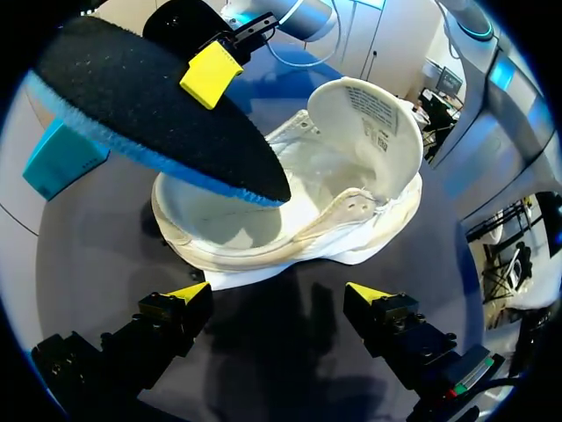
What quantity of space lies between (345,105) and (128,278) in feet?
0.90

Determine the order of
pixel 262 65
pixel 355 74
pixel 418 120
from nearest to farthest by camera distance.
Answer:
pixel 262 65
pixel 418 120
pixel 355 74

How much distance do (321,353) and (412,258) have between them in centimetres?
16.6

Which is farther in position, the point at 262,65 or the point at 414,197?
the point at 262,65

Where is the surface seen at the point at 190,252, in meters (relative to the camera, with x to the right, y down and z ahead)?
(-0.054, 0.023, 0.103)

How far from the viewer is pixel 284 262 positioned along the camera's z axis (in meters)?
0.12

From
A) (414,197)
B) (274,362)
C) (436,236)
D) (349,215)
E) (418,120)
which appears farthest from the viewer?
(418,120)

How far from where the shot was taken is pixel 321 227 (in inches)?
4.20

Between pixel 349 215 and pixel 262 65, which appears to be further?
pixel 262 65

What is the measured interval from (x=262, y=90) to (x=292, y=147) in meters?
0.31

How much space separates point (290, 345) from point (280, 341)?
11 mm

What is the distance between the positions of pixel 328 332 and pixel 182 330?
153mm

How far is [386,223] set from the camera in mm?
160

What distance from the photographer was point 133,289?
15.8 centimetres

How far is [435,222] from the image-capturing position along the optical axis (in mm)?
225

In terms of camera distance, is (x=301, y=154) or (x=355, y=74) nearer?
(x=301, y=154)

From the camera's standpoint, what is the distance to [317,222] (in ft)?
0.34

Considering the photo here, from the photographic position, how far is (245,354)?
0.14m

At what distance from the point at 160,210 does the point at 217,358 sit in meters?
0.16

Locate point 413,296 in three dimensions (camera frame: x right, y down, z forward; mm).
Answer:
(171, 105, 175)

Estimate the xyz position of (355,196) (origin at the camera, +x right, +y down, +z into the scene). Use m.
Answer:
(0.041, -0.010, 0.096)

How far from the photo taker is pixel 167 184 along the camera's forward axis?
87mm

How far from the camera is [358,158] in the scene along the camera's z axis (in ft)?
0.42
